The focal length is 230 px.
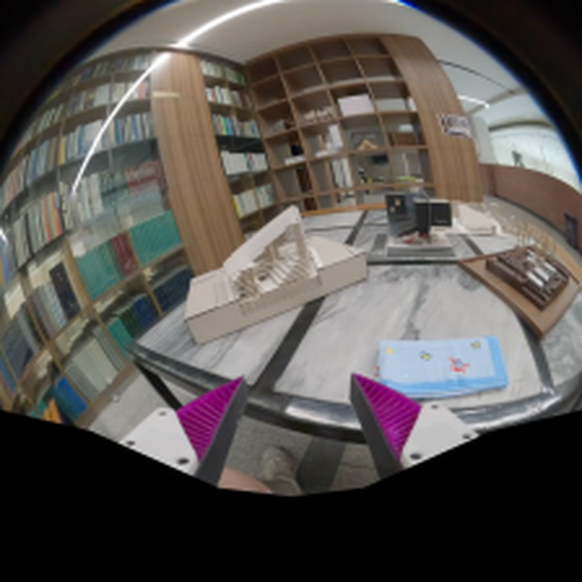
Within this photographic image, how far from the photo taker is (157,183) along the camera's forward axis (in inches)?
55.31

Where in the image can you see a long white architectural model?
[255,268]

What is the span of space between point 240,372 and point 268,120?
3.848 m

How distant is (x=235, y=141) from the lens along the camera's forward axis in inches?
91.38

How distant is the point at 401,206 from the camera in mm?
886

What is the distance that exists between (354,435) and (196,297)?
0.565m

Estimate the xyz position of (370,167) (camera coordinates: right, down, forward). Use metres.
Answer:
(2.157, -3.367, 5.301)

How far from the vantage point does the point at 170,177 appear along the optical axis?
1.508 metres

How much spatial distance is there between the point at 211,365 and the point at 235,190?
2476 millimetres

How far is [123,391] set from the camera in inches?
41.89

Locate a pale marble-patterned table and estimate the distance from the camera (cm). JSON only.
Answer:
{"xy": [326, 339], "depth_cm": 48.8}

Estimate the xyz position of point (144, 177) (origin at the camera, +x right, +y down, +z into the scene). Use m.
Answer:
(-1.122, -0.858, 1.292)

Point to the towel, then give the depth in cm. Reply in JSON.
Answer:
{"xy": [442, 367], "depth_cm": 30.5}

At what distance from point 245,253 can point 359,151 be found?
2625 millimetres

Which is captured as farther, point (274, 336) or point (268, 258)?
point (268, 258)

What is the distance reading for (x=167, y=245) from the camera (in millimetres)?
1521

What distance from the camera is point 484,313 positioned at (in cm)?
39.1

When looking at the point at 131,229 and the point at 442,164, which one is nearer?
the point at 131,229

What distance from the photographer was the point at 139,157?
1210mm

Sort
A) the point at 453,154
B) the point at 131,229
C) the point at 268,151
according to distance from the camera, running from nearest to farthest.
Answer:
the point at 131,229 → the point at 453,154 → the point at 268,151
